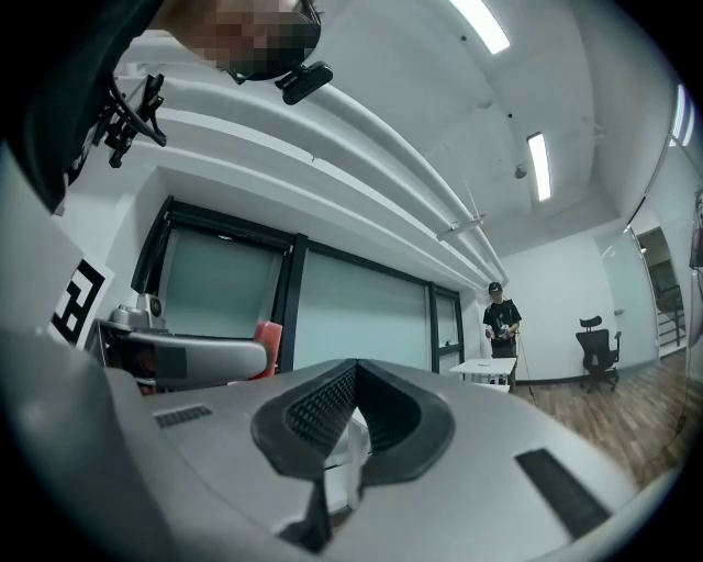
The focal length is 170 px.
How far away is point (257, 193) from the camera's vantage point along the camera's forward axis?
72.3 centimetres

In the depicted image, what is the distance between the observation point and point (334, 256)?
1280 mm

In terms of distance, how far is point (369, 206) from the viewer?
1.128m

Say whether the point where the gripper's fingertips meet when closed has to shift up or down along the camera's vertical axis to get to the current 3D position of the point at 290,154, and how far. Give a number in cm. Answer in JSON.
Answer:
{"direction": "up", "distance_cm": 73.8}

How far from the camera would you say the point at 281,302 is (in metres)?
0.946

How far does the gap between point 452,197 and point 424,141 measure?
1303mm

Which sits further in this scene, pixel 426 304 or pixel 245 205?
pixel 426 304

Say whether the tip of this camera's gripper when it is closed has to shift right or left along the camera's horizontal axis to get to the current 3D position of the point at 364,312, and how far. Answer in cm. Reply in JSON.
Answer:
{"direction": "right", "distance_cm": 9.2}

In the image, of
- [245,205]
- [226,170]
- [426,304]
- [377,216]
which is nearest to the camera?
[226,170]

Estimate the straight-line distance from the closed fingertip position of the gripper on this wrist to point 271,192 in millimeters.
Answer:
946

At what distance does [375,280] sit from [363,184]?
0.829m

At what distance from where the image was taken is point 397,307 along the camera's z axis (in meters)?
1.644

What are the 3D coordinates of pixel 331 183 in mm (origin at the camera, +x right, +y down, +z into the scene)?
(-140, -589, 939)

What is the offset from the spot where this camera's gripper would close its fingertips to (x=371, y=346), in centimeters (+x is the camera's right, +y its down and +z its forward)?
(15.8, 51.3, 125.1)

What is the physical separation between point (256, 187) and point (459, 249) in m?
1.838

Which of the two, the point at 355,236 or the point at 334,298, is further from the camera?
the point at 334,298

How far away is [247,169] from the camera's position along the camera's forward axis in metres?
0.722

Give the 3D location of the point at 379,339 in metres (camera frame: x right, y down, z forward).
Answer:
(0.225, 0.532, 1.421)

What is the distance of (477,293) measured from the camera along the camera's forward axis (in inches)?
95.36

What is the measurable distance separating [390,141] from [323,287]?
992 millimetres

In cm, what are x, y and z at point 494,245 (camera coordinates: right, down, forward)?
(299.4, -73.3, 290.4)

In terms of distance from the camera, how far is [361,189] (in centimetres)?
101.6

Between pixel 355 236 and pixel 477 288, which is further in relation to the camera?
pixel 477 288

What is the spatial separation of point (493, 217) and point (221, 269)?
4314 mm

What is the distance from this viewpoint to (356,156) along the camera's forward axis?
749mm

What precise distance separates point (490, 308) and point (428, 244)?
1.552 meters

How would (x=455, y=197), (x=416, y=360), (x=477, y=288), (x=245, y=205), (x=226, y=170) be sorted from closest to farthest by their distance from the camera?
(x=226, y=170)
(x=245, y=205)
(x=455, y=197)
(x=416, y=360)
(x=477, y=288)
